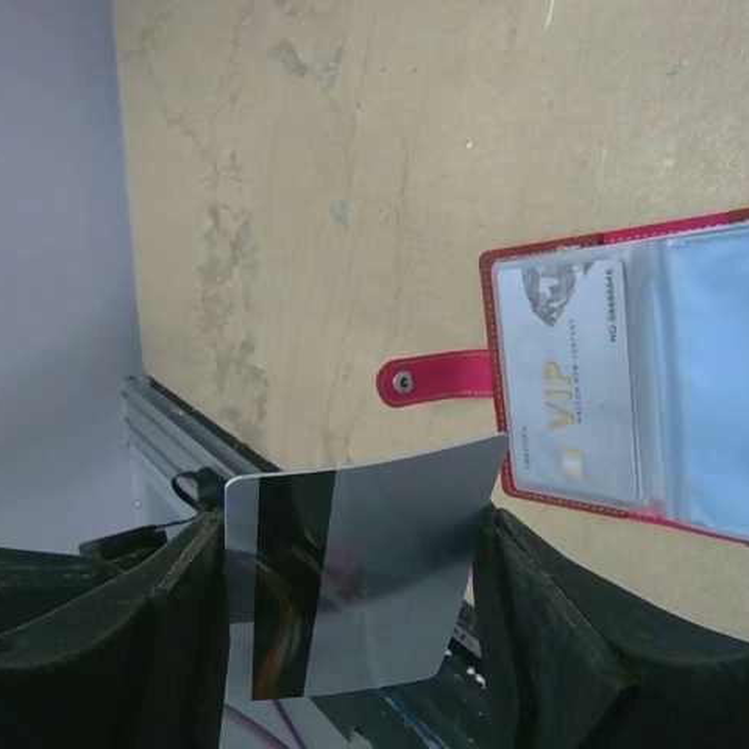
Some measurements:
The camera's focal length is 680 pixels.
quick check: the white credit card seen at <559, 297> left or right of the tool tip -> right
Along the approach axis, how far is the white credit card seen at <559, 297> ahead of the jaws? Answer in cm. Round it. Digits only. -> 11
